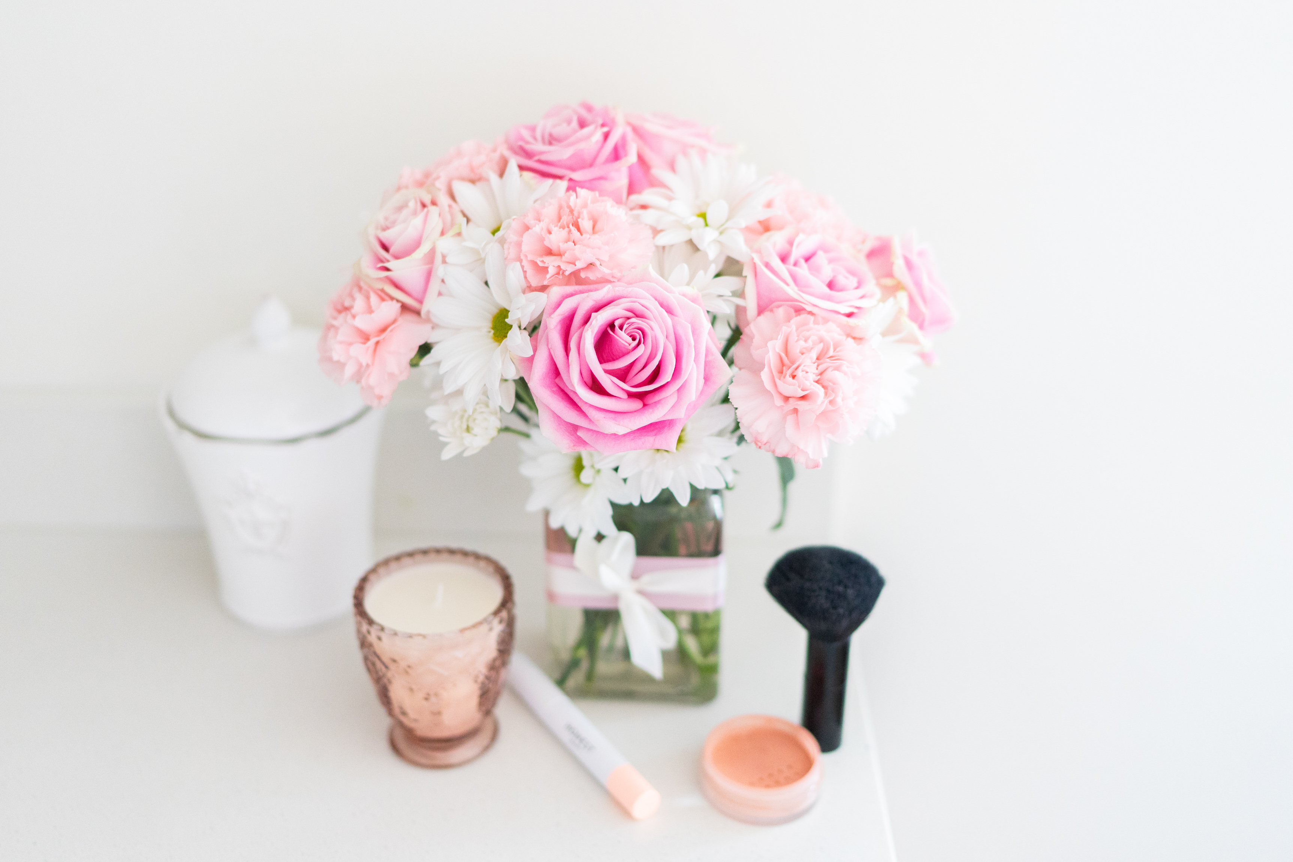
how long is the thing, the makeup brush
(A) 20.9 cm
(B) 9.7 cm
(B)
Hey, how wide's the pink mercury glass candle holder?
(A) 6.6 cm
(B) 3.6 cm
(A)
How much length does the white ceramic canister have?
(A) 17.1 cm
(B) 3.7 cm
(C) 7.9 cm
(A)
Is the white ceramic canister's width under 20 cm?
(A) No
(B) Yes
(B)
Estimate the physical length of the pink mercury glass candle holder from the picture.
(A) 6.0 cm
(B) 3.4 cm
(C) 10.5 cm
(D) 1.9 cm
(C)
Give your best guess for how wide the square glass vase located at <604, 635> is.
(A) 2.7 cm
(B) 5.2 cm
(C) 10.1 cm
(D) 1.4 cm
(C)
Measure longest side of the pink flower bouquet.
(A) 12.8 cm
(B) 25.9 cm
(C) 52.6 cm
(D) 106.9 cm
(B)
